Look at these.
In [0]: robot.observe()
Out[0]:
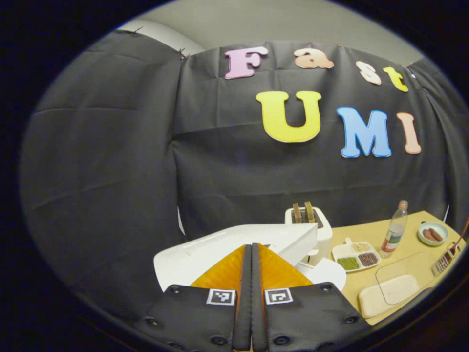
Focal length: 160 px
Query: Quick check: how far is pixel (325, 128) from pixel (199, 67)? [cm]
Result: 96.5
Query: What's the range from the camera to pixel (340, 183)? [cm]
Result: 68.7
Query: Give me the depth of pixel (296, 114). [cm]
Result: 70.8
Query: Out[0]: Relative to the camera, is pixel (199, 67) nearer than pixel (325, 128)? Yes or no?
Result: No.
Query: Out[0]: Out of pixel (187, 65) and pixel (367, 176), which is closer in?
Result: pixel (367, 176)
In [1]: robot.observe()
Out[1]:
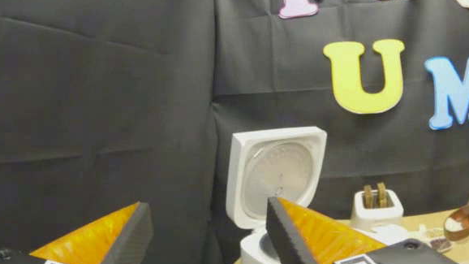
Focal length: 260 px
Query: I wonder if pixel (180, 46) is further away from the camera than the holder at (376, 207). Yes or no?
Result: Yes.
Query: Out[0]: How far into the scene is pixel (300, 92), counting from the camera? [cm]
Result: 67.5
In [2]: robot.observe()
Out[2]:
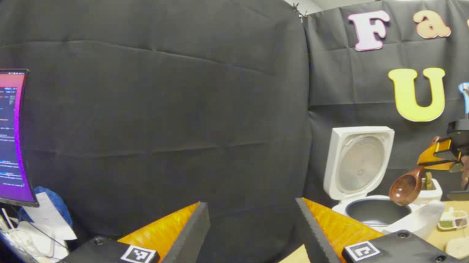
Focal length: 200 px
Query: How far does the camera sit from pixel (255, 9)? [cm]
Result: 94.1
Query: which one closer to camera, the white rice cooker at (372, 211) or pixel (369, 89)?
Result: white rice cooker at (372, 211)
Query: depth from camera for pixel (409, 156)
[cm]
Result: 71.9
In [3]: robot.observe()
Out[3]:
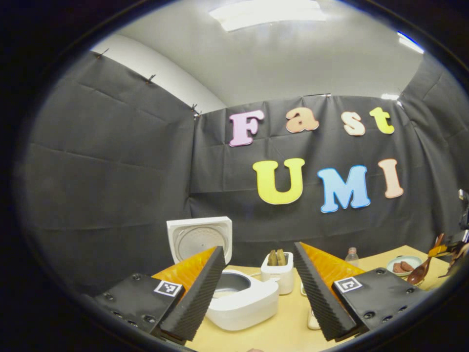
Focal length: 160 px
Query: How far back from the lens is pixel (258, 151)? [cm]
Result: 110.6
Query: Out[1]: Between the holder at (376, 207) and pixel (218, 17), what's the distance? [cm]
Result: 122.7
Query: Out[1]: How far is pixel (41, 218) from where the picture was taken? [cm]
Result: 56.7
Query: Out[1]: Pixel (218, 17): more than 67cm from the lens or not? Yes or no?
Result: Yes.
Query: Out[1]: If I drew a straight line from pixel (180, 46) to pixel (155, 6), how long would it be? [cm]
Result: 23.8
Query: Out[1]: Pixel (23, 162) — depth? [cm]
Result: 52.0
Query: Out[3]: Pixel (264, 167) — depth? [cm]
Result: 104.8
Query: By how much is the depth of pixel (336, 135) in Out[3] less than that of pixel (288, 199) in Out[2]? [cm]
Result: 22.5
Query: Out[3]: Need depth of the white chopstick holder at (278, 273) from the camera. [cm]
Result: 45.7
